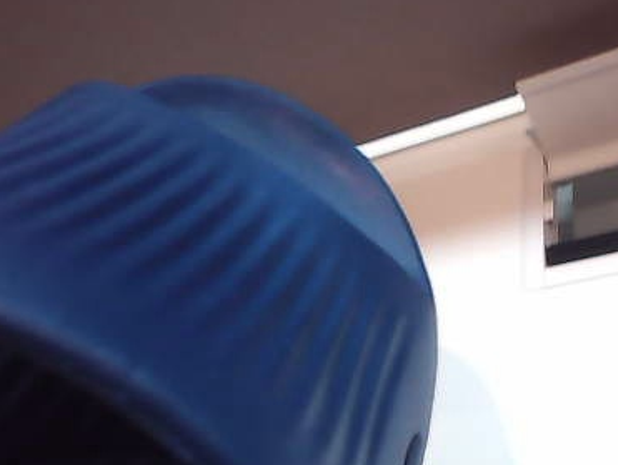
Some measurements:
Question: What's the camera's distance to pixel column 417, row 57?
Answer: I'd say 47.6 centimeters.

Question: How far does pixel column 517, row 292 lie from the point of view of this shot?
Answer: Roughly 40.5 centimeters from the viewpoint.

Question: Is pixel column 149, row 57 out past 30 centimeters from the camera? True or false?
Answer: true

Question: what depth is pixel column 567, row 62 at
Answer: Maybe 45.6 centimeters.

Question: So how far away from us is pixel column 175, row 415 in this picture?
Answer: About 7.9 centimeters from the camera.

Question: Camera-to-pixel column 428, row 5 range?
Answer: Roughly 44.6 centimeters.

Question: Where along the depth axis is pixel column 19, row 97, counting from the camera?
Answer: Close to 56.9 centimeters.

